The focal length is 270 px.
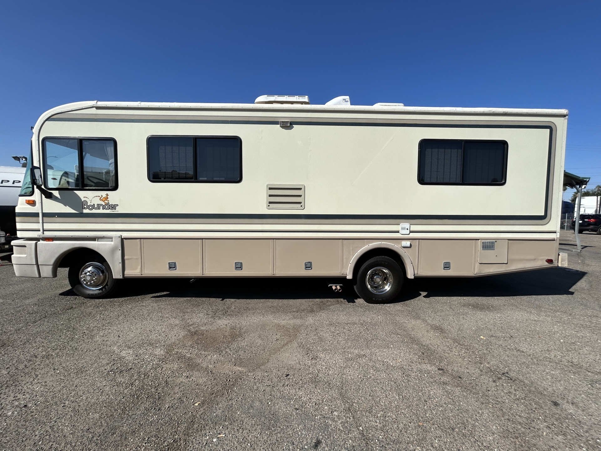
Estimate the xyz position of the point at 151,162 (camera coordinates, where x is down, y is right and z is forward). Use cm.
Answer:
(-107, -255, 455)

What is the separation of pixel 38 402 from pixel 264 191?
3.59m

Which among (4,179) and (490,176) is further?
(4,179)

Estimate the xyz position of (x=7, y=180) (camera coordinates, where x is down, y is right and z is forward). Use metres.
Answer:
(-1.72, -11.30, 10.24)

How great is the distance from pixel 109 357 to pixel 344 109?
16.0 feet

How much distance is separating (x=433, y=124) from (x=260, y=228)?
3.50m

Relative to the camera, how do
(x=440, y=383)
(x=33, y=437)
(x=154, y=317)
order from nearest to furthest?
(x=33, y=437)
(x=440, y=383)
(x=154, y=317)

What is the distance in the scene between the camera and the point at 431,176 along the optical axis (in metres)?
4.66

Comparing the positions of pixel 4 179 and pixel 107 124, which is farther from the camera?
pixel 4 179

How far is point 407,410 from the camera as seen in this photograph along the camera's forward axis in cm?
241

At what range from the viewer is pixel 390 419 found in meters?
2.31

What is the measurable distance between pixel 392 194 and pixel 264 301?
3.01m

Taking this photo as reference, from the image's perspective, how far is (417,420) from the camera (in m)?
2.30

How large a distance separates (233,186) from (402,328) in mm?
3510

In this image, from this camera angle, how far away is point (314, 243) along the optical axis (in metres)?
4.66

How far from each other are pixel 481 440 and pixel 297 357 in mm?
1846

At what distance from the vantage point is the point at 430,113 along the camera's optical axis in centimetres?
461

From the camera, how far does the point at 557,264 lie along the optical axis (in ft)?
15.6

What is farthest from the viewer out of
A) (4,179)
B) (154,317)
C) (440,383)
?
(4,179)

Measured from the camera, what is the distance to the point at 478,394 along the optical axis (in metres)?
2.62

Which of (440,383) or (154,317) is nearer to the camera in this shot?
(440,383)

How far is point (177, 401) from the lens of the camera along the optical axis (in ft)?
8.23

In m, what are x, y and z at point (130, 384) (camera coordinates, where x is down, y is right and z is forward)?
(1.63, -1.74, 2.72)
